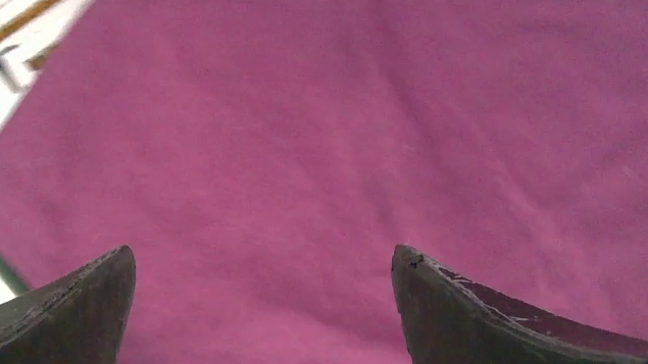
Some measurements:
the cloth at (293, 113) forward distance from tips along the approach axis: 14.6 centimeters
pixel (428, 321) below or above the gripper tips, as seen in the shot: below
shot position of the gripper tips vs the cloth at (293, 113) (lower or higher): lower
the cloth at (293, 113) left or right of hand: right
